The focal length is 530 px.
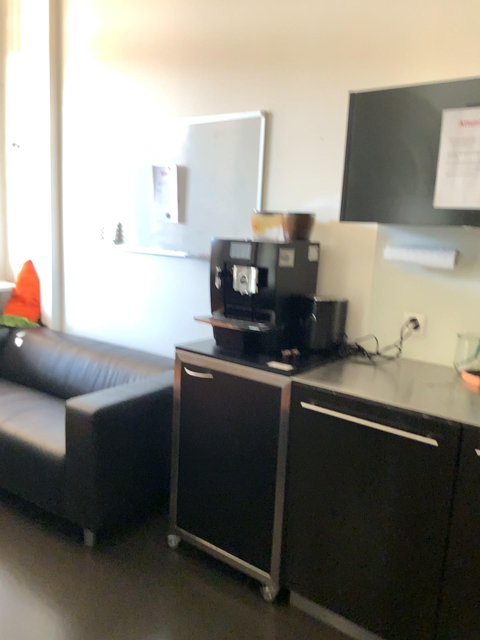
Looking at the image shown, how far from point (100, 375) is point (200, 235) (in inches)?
37.6

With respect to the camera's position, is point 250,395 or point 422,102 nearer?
point 422,102

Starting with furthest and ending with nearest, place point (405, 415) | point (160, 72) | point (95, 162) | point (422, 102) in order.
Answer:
point (95, 162) > point (160, 72) > point (422, 102) > point (405, 415)

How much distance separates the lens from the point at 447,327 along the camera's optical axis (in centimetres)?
208

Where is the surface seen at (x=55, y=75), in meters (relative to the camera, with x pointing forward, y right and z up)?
(3.39, -1.19, 1.55)

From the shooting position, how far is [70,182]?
3471 millimetres

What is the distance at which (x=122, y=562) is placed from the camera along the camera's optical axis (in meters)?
2.22

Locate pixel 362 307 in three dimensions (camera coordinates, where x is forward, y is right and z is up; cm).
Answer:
(230, 52, 5)

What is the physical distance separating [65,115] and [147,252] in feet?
3.76

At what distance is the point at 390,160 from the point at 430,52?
55 cm

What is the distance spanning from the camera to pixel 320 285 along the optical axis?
2.39 metres

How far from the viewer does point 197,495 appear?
2.22 meters

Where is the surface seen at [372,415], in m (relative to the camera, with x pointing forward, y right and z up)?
(1.66, 0.41, -0.30)

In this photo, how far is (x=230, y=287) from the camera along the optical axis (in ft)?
7.02

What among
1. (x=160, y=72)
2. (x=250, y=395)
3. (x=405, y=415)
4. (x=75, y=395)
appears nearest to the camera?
(x=405, y=415)

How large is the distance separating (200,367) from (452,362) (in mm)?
991

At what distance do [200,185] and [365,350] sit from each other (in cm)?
121

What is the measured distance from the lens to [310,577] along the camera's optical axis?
1899 millimetres

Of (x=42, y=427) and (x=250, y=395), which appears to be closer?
(x=250, y=395)

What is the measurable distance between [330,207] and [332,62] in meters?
0.60

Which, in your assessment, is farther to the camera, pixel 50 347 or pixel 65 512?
pixel 50 347

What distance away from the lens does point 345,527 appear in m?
1.76

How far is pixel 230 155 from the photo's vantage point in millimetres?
2623
